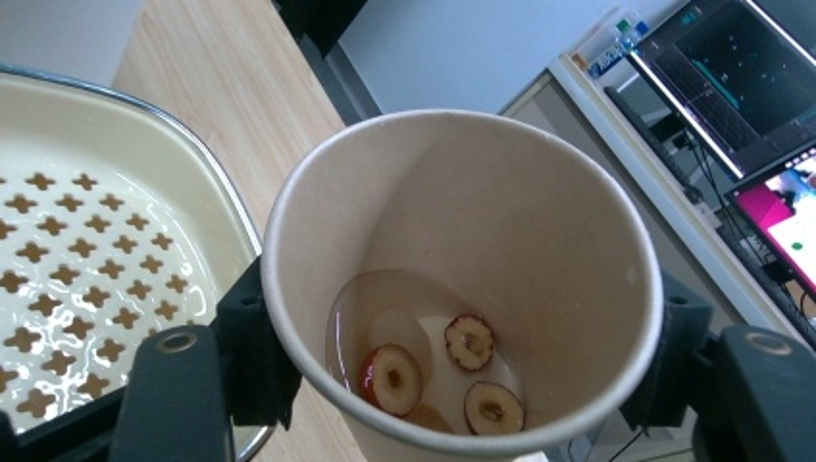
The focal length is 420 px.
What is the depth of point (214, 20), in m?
0.44
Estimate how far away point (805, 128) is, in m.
1.24
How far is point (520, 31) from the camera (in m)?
1.35
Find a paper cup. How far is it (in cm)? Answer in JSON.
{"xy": [462, 289], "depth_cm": 14.3}
